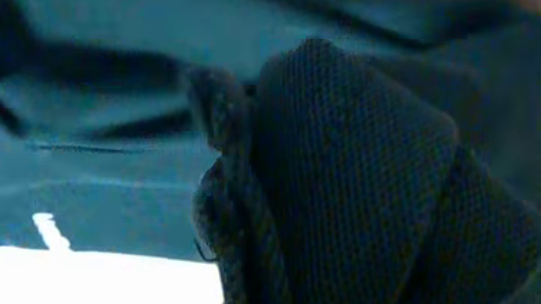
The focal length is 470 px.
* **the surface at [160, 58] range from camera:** 21.0 centimetres.
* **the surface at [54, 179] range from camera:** 24.3 centimetres.
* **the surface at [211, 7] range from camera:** 19.7 centimetres.
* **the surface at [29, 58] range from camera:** 21.6 centimetres.
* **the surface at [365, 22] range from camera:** 18.5 centimetres.
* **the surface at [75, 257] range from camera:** 32.7 centimetres.
